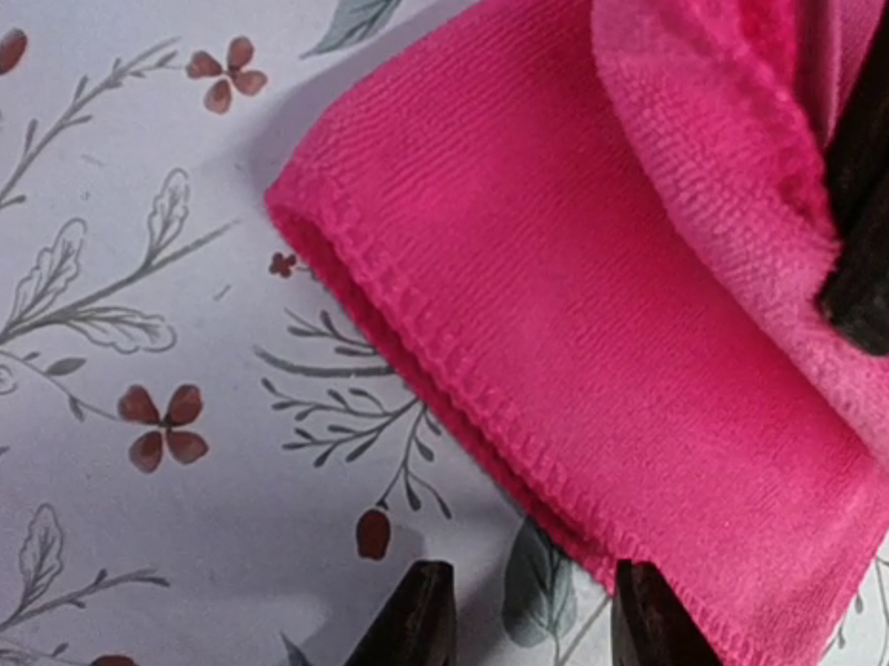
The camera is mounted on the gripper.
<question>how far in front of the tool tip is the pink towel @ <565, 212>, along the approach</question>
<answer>34 mm</answer>
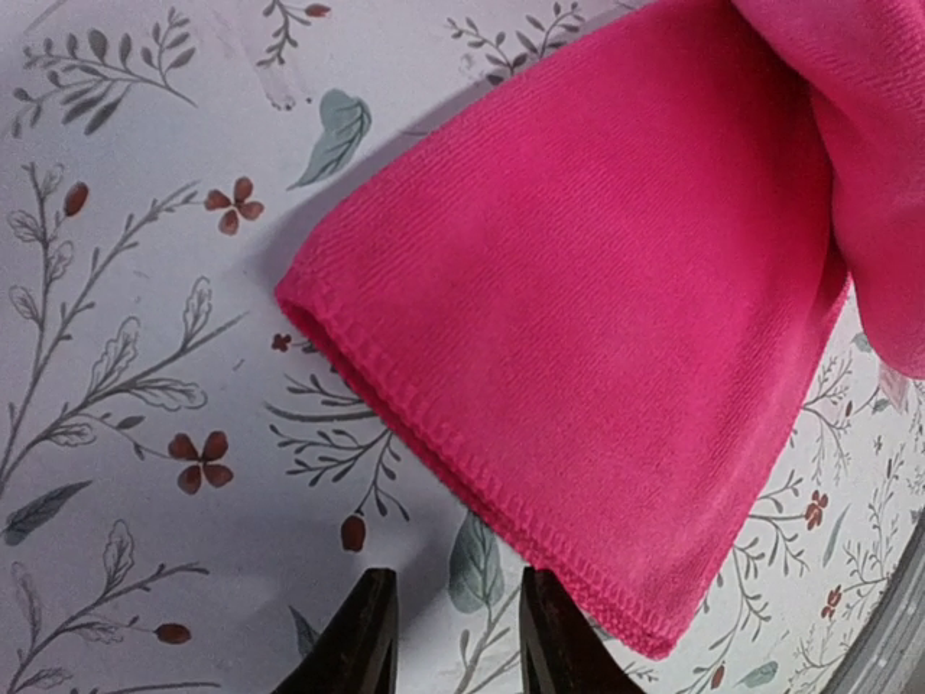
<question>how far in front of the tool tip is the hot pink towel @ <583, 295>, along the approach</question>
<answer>46 mm</answer>
